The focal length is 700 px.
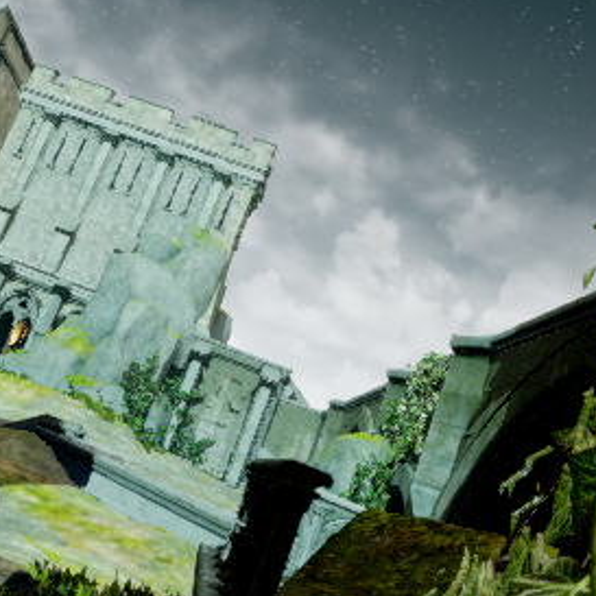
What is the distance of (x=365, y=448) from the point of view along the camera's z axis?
17803 millimetres

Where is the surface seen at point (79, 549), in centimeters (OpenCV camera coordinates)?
(-334, 381, 1013)

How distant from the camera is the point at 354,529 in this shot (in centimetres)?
411

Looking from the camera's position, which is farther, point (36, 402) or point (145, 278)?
point (145, 278)

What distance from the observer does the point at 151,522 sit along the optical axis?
13.3m

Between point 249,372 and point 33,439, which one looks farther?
point 249,372

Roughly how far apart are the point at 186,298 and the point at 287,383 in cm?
631

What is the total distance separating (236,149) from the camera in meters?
36.6

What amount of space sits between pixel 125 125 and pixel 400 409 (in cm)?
2499

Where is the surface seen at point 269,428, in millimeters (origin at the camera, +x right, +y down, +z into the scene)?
(-1585, 6196, 33373)

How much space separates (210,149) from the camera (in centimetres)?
3623

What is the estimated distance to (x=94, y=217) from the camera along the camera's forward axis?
1370 inches

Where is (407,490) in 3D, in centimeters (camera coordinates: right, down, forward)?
(218, 412, 1568)

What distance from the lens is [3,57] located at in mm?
40241

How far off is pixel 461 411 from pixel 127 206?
82.5ft

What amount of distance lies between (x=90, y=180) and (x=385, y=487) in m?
24.5

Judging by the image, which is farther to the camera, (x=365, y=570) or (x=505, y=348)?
(x=505, y=348)

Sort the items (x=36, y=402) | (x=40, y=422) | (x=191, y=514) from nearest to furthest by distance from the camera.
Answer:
(x=191, y=514) → (x=40, y=422) → (x=36, y=402)

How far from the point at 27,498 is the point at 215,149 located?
27051 millimetres

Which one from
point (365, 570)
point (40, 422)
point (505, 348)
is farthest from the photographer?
point (40, 422)

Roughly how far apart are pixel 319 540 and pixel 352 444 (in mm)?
11170

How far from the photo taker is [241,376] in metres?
33.4

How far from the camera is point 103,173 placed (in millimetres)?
35531
